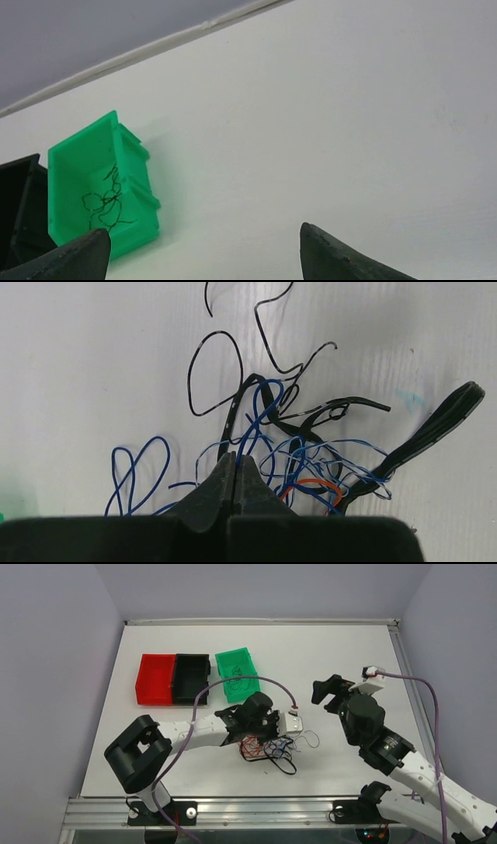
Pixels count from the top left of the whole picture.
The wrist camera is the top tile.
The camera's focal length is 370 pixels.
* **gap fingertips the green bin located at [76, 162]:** 44.4 cm
